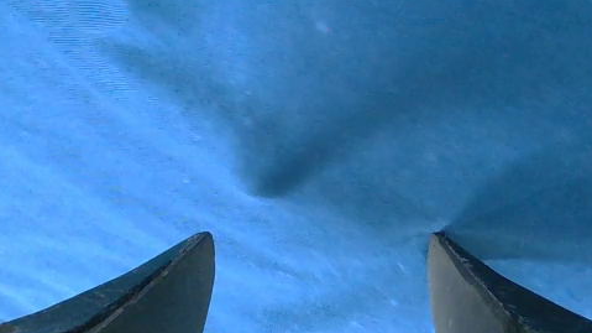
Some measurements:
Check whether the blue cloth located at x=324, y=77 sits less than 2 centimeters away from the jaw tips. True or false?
false
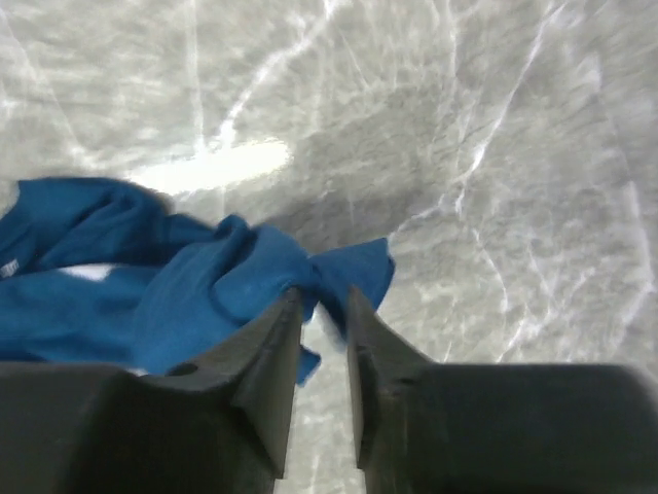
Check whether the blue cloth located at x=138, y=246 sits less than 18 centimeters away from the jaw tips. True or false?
false
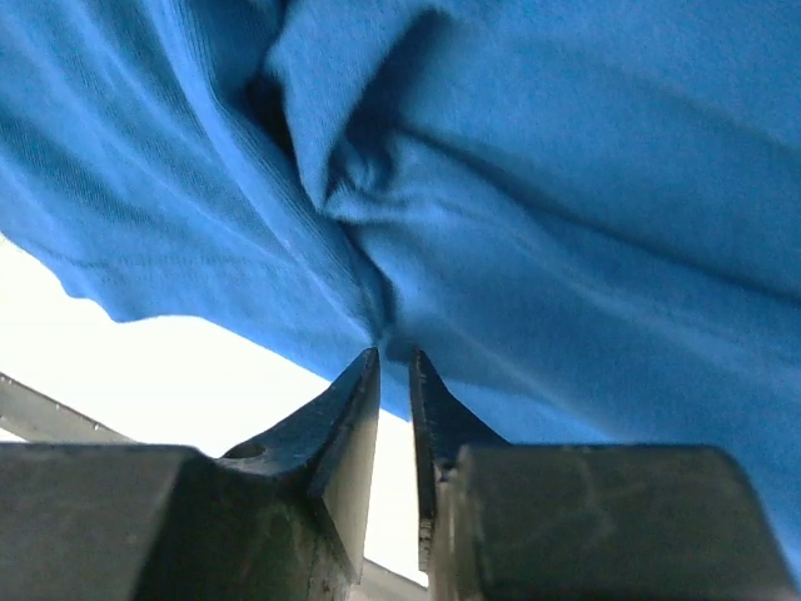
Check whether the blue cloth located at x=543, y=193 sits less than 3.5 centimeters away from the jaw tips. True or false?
false
